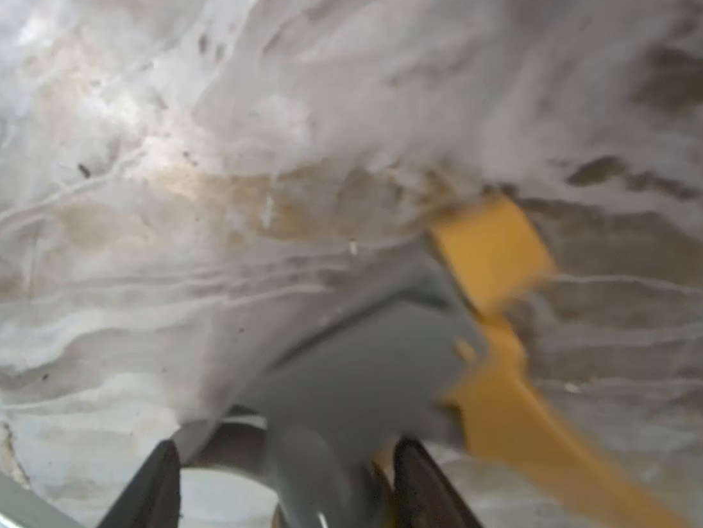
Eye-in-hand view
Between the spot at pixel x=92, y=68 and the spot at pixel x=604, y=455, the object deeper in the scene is the spot at pixel x=604, y=455.
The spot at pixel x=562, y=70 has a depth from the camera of 79 mm.
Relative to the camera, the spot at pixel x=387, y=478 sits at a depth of 100 mm.
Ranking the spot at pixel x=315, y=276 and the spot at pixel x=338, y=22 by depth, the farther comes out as the spot at pixel x=315, y=276.
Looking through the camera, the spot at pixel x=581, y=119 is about 83 mm away.
